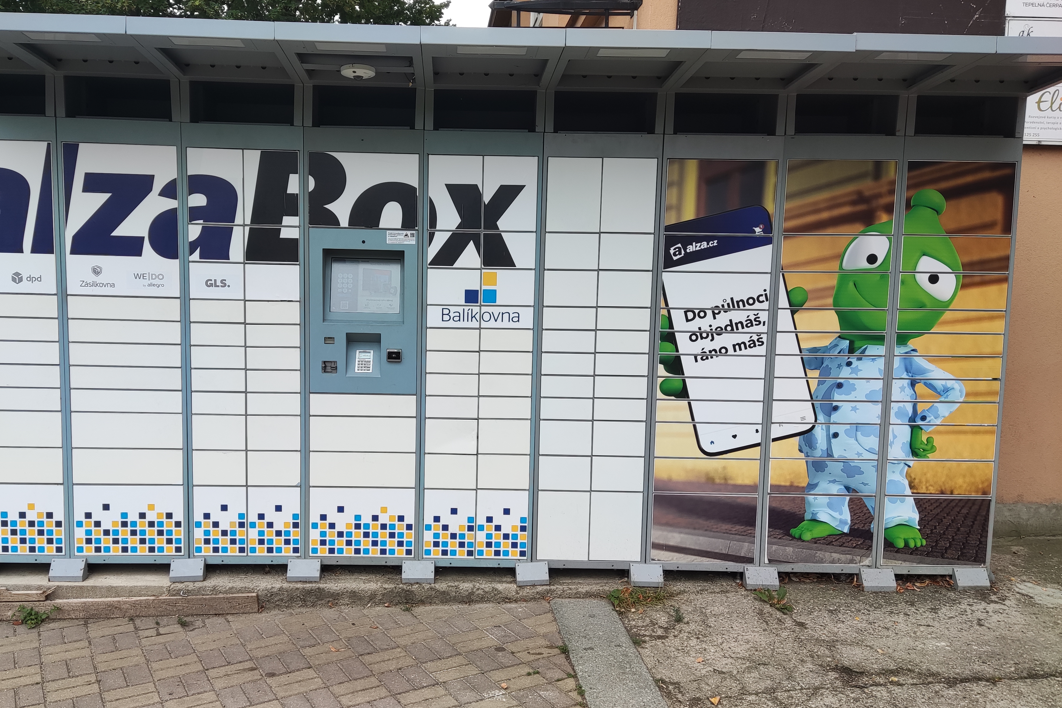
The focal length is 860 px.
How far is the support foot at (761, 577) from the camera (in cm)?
446.6
